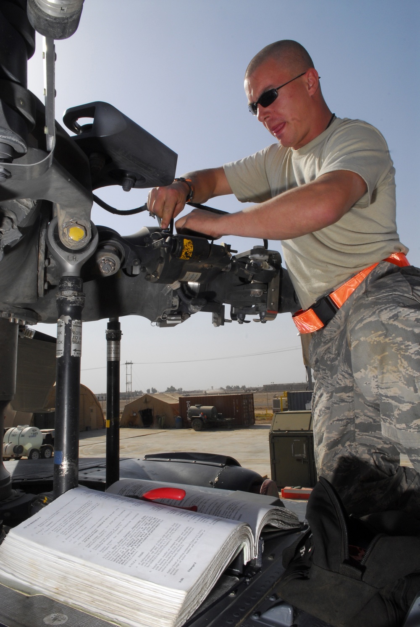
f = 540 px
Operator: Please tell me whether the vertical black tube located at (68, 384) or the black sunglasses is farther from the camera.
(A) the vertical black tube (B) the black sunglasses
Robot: (B)
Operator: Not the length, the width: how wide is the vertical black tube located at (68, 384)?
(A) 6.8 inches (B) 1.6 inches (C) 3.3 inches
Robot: (B)
